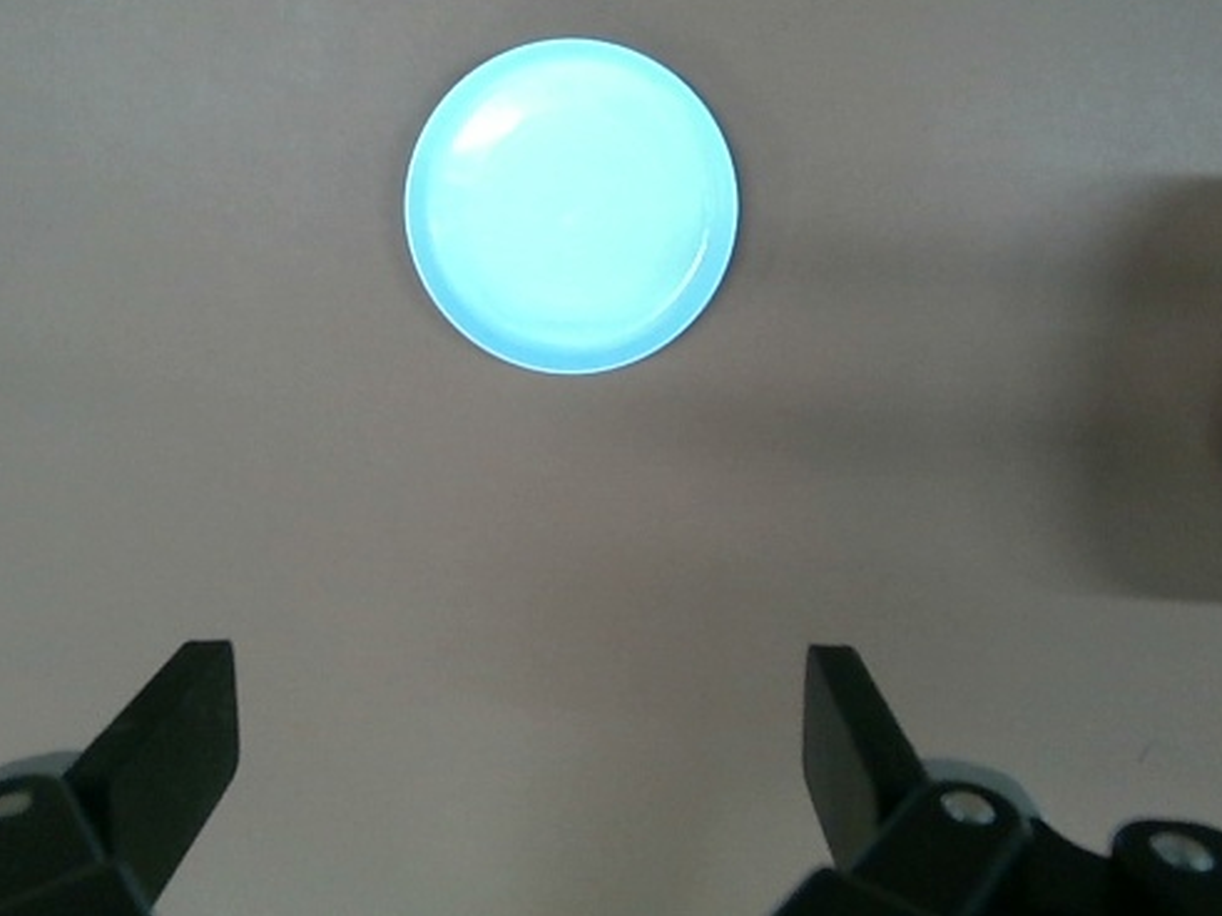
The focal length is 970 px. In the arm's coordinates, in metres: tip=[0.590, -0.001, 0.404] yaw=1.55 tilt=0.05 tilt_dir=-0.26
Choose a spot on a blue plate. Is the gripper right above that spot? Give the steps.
Blue plate: pixel (568, 180)
Spot straight below the gripper: (571, 346)
Offset right in the picture ≈ 0.000 m
Offset up in the picture ≈ 0.095 m
Picture right, in the arm's axes = (cos(yaw), sin(yaw)) = (cos(1.55), sin(1.55)) = (0.021, 1.000)
Picture up, in the arm's axes = (-sin(yaw), cos(yaw)) = (-1.000, 0.021)
Move = offset right × picture right + offset up × picture up = 0.000 × (0.021, 1.000) + 0.095 × (-1.000, 0.021) = (-0.095, 0.002) m
Goal = tip + move = (0.590, -0.001) + (-0.095, 0.002) = (0.495, 0.001) m
Distance to move = √((-0.095)² + 0.002²) = 0.095 m
Lined up (within 0.02 m)? 0.095 ≥ 0.02, so no
